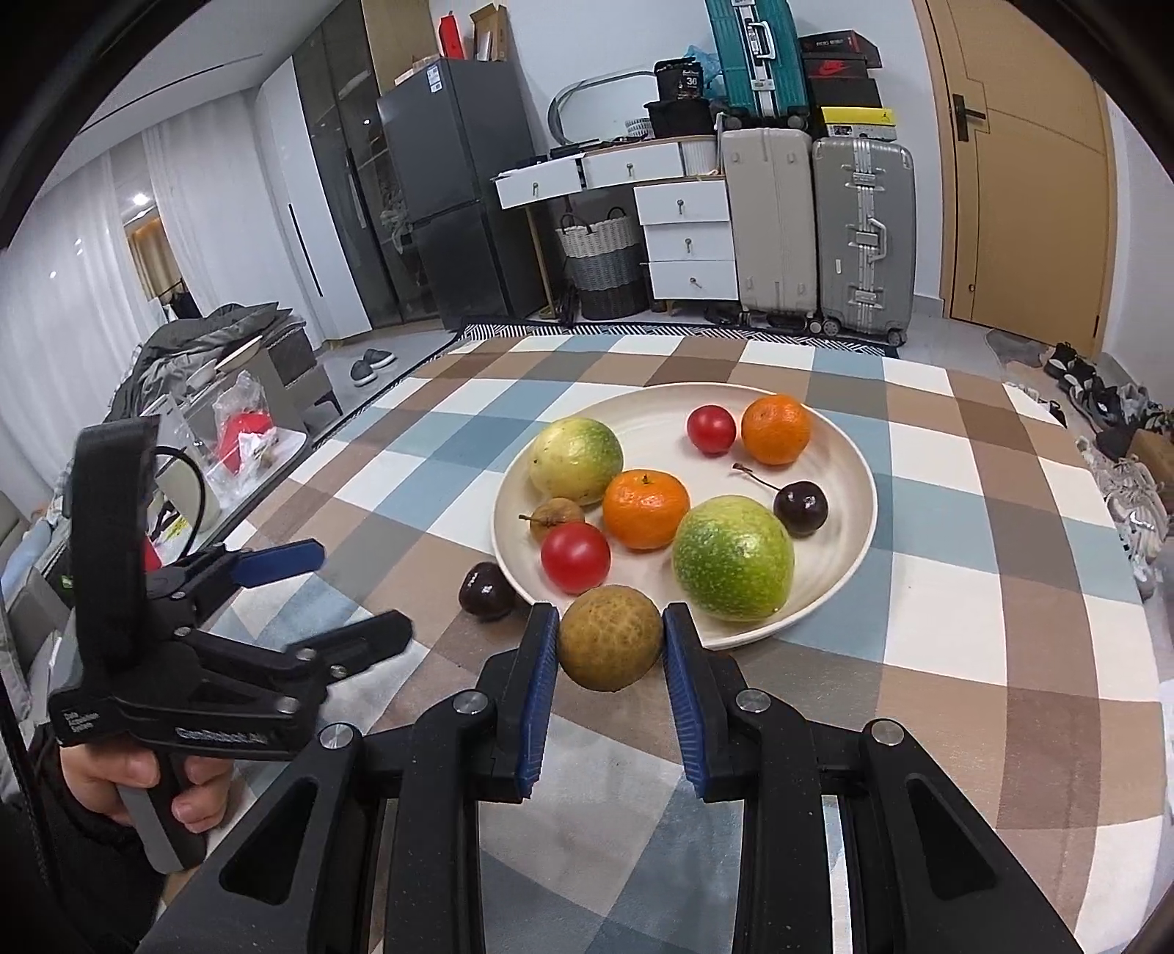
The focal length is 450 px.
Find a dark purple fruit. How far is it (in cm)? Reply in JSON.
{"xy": [486, 594], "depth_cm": 21.9}
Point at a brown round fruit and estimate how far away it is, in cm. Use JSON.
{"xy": [613, 630], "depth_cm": 11.4}
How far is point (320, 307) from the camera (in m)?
3.393
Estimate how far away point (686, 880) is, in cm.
12.2
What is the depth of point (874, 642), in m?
0.179
